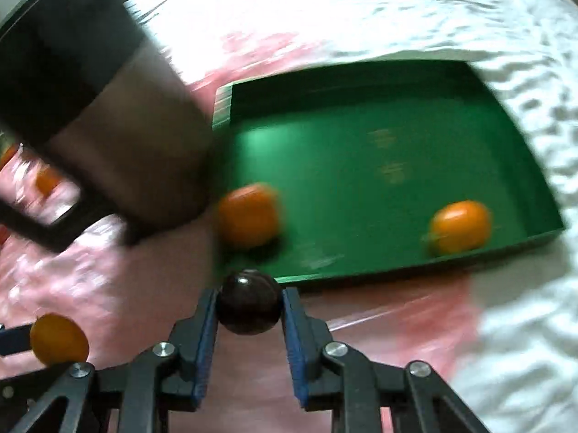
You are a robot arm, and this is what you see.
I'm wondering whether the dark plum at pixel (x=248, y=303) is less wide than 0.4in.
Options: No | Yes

No

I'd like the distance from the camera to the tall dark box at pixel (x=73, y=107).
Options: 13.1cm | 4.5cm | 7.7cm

13.1cm

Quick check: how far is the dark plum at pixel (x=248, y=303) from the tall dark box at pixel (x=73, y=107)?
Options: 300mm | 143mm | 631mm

143mm

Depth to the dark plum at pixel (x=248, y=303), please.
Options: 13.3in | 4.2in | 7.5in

4.2in

